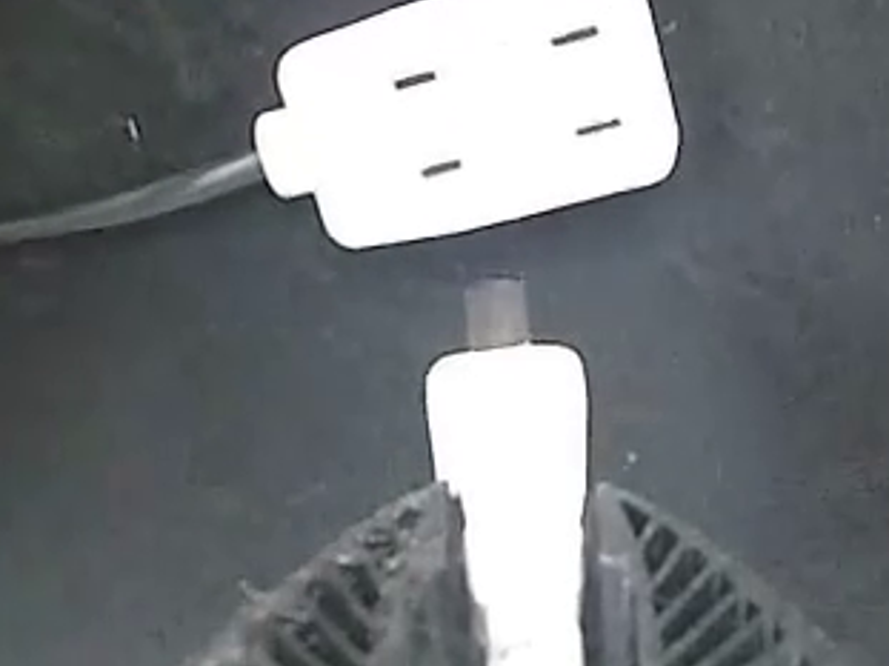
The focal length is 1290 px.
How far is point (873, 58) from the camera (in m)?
0.185
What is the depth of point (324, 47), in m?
0.174
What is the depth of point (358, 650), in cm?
10.5
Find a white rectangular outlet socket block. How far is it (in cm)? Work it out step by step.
Pixel: (501, 101)
Edges: (262, 160), (661, 57)
Span in the image = √((661 − 262)² + (160 − 57)²) = 412 px
Real span ≈ 5.6 cm
Depth = focal length × real span / span in the image = 1290 × 5.6 / 412 = 17.5 cm
